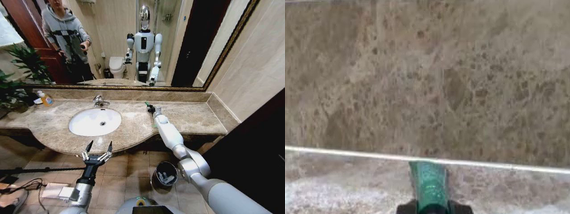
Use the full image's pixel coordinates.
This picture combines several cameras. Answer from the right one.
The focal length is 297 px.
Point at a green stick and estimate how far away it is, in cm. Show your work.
Location: (428, 184)
Endpoints: (414, 186), (446, 182)
Size in the image = sqrt((446 - 414)^2 + (186 - 182)^2) = 32 px
Real size ≈ 2.6 cm
Depth = focal length * real size / size in the image = 297 * 2.6 / 32 = 24.1 cm
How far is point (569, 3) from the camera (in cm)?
23.5
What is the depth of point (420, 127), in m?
0.294
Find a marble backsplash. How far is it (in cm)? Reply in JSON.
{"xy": [416, 75], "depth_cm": 28.1}
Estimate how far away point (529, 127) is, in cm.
26.8
